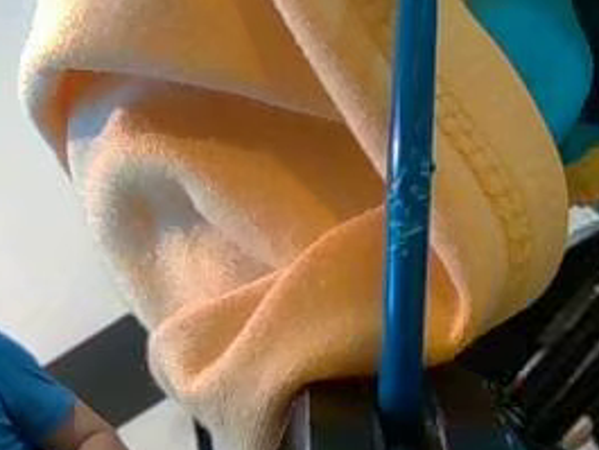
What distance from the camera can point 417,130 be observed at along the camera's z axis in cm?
8.2

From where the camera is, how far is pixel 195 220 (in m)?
0.114

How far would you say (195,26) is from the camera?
10.3 cm

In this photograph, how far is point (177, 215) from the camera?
115mm

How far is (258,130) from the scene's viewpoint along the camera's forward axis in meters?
0.110

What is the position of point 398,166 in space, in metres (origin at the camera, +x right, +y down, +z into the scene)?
(0.009, -0.005, 0.082)

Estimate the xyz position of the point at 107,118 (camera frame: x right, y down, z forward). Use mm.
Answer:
(-25, -14, 117)

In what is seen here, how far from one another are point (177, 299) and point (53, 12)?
0.127ft

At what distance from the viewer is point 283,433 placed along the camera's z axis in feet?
0.274

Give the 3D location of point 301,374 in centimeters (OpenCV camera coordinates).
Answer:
(0.0, 1.5, 8.9)

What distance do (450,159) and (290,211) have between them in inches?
1.00

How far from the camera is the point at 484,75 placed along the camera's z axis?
94mm

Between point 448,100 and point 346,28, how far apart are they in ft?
0.042

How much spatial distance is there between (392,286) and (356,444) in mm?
14

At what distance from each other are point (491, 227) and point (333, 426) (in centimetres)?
2.7

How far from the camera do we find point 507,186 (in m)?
0.094

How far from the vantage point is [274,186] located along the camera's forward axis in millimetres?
118
